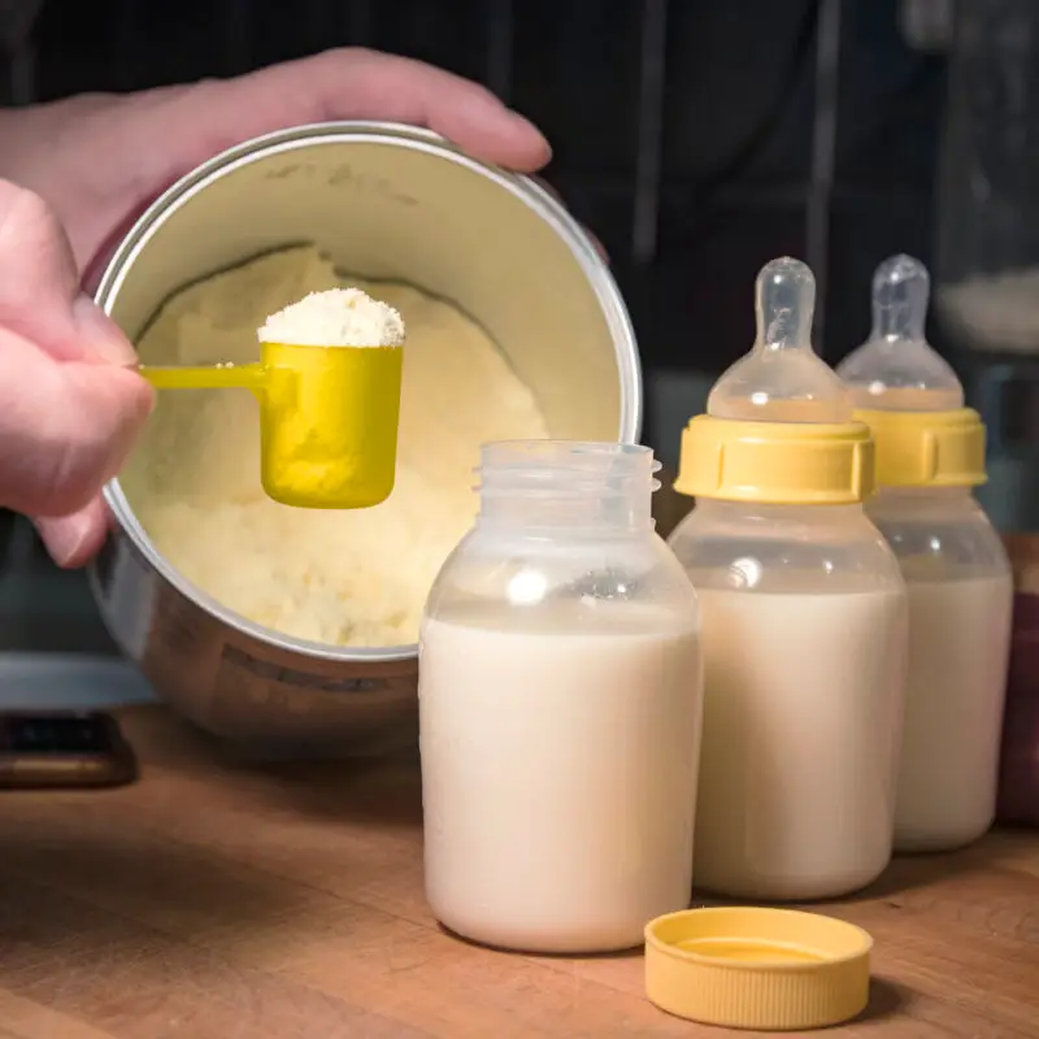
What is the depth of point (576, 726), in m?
0.81
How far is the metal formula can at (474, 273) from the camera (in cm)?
93.2
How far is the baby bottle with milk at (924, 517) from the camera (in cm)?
89.8
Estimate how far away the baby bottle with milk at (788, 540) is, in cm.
84.9
